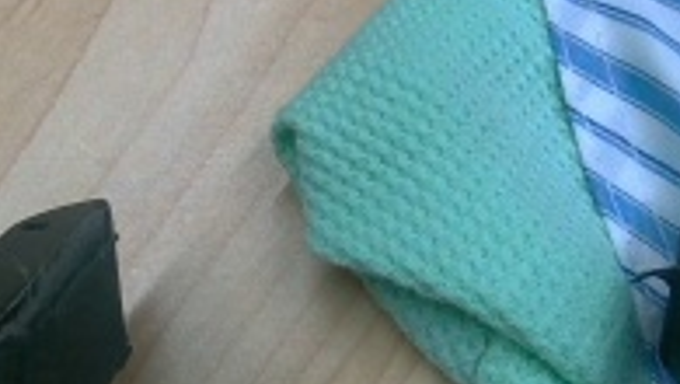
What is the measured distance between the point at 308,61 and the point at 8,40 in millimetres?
49

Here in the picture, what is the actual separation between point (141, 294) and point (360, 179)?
0.120 feet

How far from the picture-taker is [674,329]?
8.7 cm

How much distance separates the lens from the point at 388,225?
0.293 feet

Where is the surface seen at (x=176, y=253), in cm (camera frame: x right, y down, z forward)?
(-2.4, 0.9, 10.8)

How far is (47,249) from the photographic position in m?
0.08

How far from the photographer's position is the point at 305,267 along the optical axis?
10.8 centimetres

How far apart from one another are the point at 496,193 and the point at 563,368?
0.073 ft

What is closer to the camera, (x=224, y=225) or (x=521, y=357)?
(x=521, y=357)

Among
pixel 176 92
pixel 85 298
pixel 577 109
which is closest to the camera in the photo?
pixel 85 298

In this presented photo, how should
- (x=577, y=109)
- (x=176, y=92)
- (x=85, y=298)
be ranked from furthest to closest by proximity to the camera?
(x=176, y=92), (x=577, y=109), (x=85, y=298)

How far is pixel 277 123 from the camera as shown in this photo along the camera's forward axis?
9.8 cm

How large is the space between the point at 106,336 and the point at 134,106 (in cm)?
4.6

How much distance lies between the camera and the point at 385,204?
3.56 inches

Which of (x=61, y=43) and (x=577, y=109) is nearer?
(x=577, y=109)

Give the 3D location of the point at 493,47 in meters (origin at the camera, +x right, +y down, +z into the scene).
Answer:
(0.021, -0.019, 0.103)

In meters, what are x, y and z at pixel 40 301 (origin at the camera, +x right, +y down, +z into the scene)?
(-0.028, 0.010, 0.070)

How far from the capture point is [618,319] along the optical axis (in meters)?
0.09

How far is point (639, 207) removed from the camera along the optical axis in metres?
0.10

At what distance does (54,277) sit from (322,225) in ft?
0.10

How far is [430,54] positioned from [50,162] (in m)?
0.06

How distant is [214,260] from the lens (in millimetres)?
108
